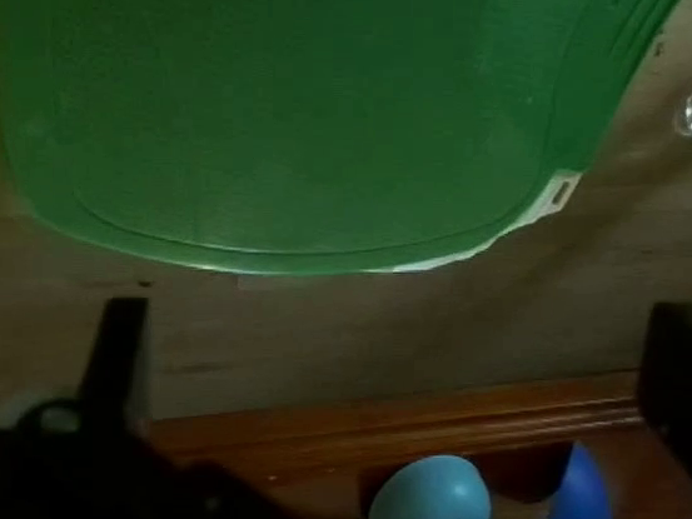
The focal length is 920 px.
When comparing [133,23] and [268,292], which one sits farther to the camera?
[268,292]

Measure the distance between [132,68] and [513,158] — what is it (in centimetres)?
13.5

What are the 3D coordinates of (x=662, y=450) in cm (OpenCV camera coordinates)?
(19.3, 11.8, 60.8)

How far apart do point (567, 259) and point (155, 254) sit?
0.46 meters

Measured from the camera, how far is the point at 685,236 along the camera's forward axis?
2.417 ft

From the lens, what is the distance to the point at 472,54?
297 millimetres

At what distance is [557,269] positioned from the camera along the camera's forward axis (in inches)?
28.06

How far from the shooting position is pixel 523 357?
76.1 centimetres

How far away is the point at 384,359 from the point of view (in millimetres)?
710

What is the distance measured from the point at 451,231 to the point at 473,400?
252mm

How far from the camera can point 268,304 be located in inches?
25.13

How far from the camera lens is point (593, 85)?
31.8 cm

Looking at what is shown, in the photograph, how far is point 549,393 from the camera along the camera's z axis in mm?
581

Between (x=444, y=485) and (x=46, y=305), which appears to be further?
(x=46, y=305)

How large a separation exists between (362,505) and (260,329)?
15.8 cm

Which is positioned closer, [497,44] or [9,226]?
[497,44]

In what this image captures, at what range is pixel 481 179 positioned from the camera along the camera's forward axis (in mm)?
325

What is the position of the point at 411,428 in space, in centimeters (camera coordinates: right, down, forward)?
(3.5, 9.6, 53.6)

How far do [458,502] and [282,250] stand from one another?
0.869ft

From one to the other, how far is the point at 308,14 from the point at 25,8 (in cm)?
8.2

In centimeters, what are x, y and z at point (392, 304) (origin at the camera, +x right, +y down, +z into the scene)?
(3.2, 3.2, 67.8)

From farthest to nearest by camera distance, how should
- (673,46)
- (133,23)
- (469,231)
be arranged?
1. (673,46)
2. (469,231)
3. (133,23)

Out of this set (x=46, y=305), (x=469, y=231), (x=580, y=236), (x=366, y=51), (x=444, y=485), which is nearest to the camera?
(x=366, y=51)
